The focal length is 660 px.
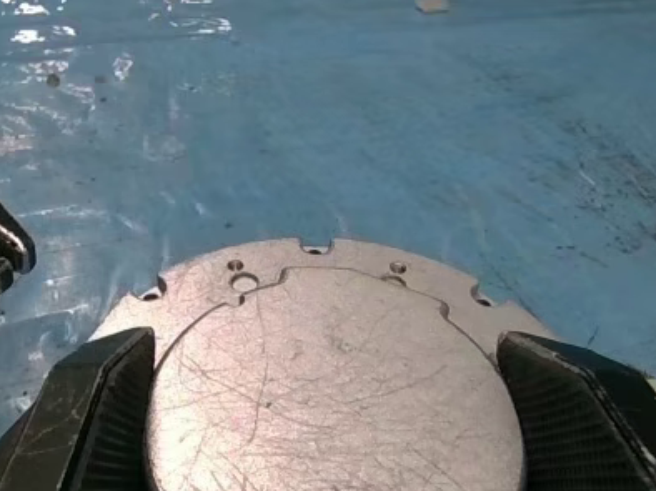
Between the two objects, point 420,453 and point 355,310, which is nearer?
point 420,453

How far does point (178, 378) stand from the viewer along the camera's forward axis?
3.77 inches

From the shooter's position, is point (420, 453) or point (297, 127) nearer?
point (420, 453)

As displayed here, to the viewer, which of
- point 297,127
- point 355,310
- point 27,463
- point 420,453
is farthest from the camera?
point 297,127

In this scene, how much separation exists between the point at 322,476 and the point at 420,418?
17 millimetres

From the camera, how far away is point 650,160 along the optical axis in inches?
10.49

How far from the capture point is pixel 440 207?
22.3 centimetres

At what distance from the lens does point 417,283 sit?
124 mm

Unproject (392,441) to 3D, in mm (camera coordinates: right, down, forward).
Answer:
(9, 27, 89)

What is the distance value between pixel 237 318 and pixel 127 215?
10.1cm

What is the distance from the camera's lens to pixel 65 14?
0.955 feet

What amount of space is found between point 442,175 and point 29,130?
14.4 cm

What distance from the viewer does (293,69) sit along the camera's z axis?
0.282m

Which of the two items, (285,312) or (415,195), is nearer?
(285,312)

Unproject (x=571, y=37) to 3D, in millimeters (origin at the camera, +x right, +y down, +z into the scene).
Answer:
(121, -103, 350)

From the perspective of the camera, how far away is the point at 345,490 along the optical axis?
83 millimetres

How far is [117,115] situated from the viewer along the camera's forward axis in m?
0.234

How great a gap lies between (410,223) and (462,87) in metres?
0.102

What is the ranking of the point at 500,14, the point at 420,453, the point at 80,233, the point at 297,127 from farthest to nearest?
the point at 500,14 > the point at 297,127 > the point at 80,233 > the point at 420,453

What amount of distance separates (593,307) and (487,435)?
0.118 metres

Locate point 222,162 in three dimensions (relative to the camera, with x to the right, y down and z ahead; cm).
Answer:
(-3.6, -2.8, 22.3)

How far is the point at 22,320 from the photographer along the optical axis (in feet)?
0.512

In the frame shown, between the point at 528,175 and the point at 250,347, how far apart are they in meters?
0.171
